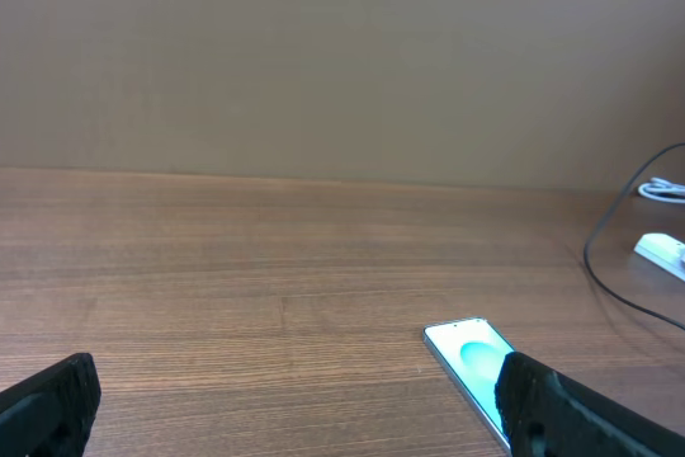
To bring the tool in line with the phone, nudge it right.
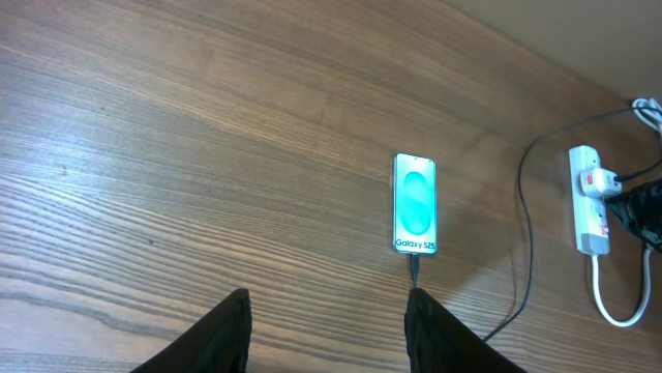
To bring the tool in line with the phone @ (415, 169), nudge it right.
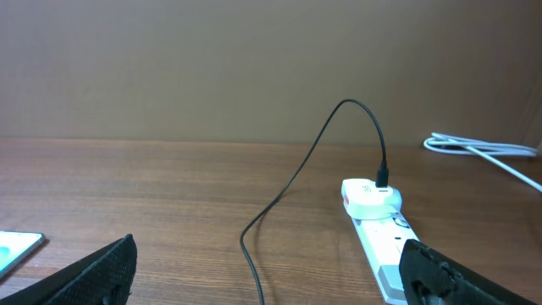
To bring the tool in line with the phone, nudge it left.
